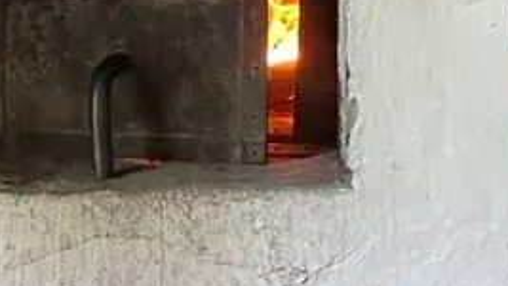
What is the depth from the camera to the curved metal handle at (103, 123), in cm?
234.2
